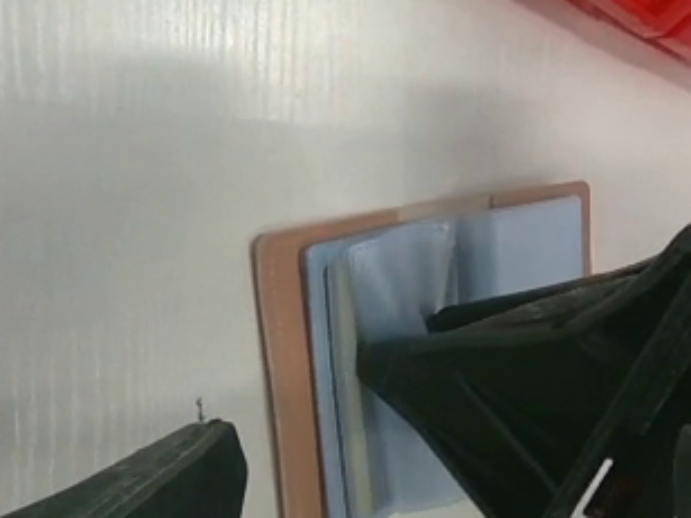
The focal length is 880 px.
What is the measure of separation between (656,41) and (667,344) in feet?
0.64

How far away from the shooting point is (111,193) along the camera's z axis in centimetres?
22.4

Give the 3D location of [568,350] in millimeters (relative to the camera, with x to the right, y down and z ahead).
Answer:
(59, 24, 224)

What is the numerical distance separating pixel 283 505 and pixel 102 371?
7.5cm

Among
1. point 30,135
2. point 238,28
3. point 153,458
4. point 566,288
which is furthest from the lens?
point 566,288

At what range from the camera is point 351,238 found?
0.28 meters

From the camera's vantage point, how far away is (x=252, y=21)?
0.25m

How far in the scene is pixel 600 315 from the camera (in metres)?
0.21

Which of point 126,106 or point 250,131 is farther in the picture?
point 250,131

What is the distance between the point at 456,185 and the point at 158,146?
11.6cm

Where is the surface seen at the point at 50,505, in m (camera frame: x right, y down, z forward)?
(-0.034, 0.029, 0.106)

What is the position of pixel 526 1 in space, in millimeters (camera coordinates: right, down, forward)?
(67, -95, 328)

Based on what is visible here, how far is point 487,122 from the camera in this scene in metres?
0.32

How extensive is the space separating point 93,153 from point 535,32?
183mm

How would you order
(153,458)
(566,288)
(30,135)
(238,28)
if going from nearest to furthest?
(153,458) < (30,135) < (238,28) < (566,288)

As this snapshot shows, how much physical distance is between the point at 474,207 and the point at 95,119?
14.4 cm

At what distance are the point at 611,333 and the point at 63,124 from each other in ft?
0.46

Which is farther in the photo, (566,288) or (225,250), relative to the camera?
(566,288)

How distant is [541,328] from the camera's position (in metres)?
0.23

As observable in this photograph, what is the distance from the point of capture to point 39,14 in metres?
0.21

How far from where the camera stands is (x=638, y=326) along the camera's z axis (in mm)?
209

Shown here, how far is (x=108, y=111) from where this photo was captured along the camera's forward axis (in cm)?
22.2
